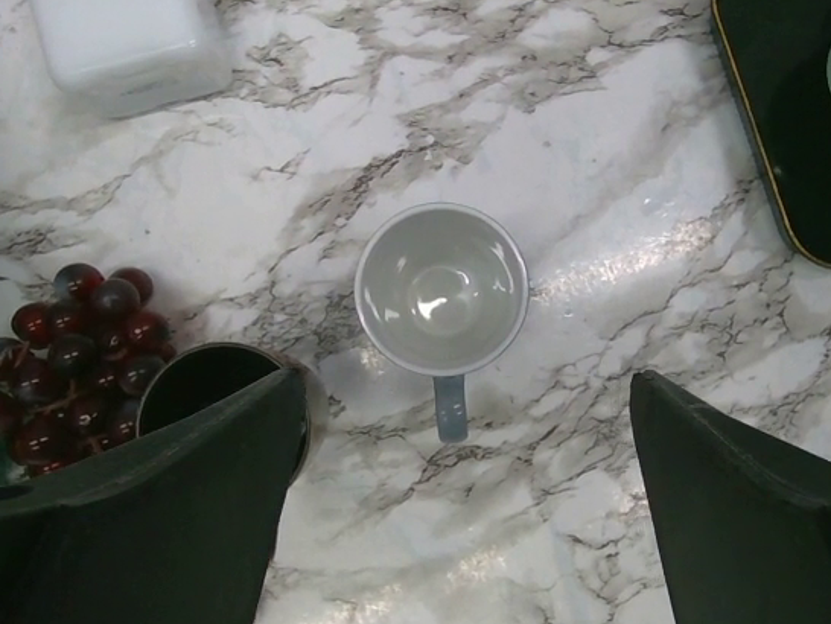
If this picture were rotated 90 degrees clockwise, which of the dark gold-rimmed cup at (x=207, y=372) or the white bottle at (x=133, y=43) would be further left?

the dark gold-rimmed cup

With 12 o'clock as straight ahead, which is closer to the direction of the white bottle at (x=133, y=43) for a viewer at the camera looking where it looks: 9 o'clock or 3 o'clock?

9 o'clock

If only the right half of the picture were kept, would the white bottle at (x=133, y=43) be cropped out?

yes

